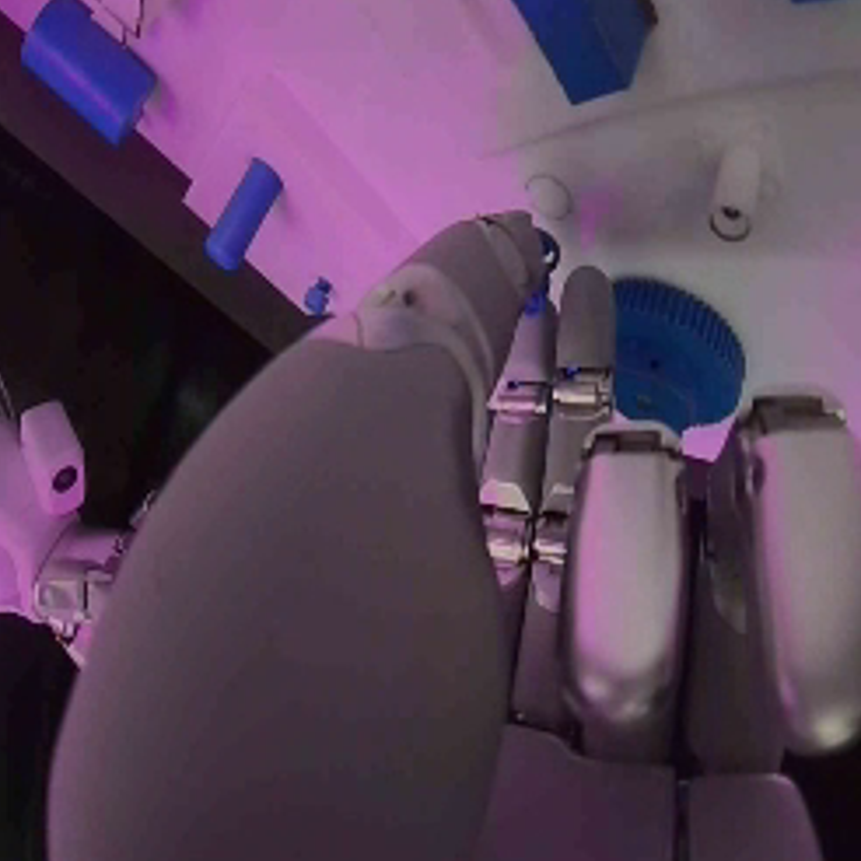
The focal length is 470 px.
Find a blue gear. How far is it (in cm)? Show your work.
Position in the image: (680, 355)
Edge pixels: (677, 290), (682, 433)
Size in the image = sqrt((682 - 677)^2 + (433 - 290)^2) = 143 px
Physical size: about 4.0 cm
Depth = focal length * physical size / size in the image = 470 * 4.0 / 143 = 13.1 cm
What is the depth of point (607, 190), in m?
0.11
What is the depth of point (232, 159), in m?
0.18
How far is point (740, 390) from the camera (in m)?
0.13
